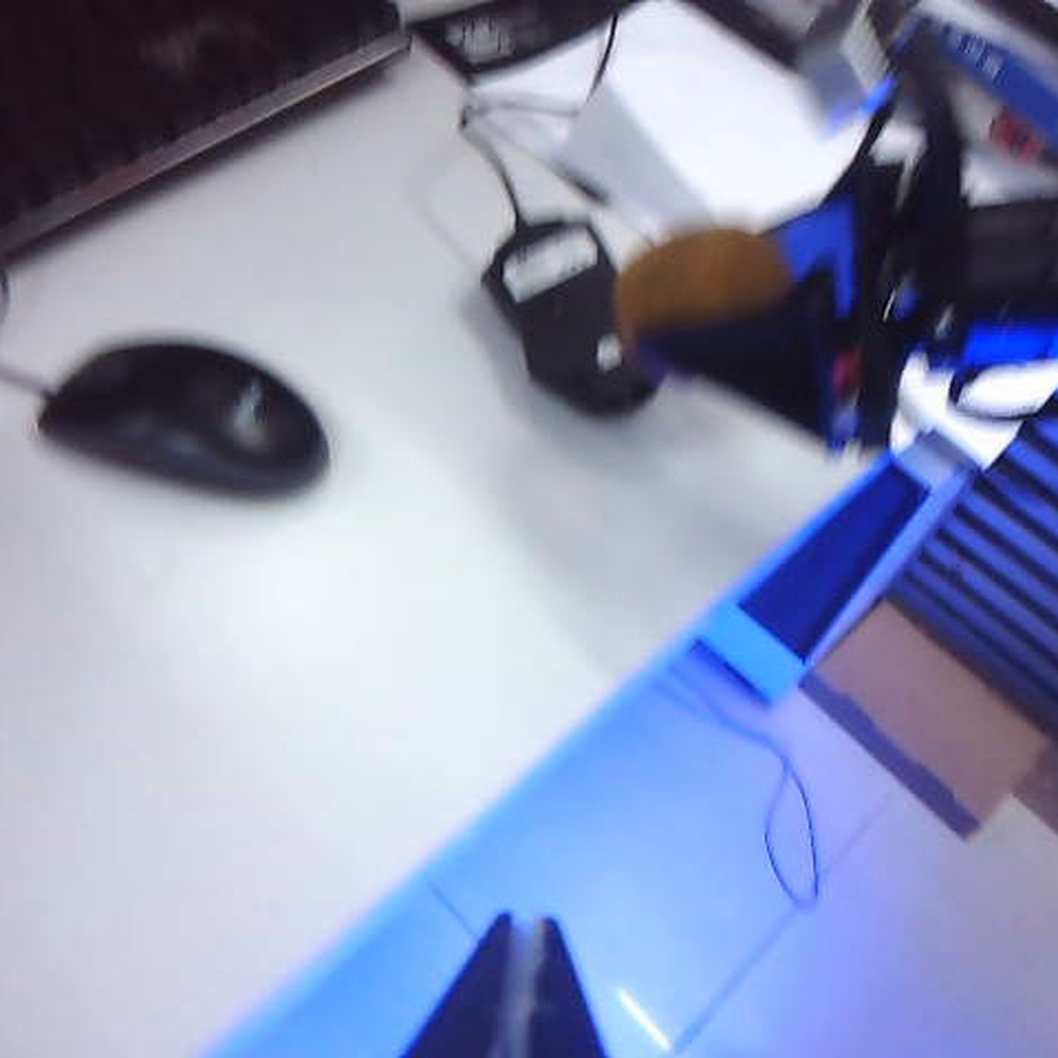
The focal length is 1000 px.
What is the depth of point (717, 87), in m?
0.679
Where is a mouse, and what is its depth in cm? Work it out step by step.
Pixel: (190, 413)
Endpoints: (172, 479), (208, 347)
Apparent size = sqrt((208 - 172)**2 + (479 - 347)**2) = 137 px
Actual size ~ 5.6 cm
Depth = focal length * actual size / apparent size = 1000 * 5.6 / 137 = 40.9 cm
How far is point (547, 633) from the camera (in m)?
0.400
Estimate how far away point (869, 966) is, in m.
1.119
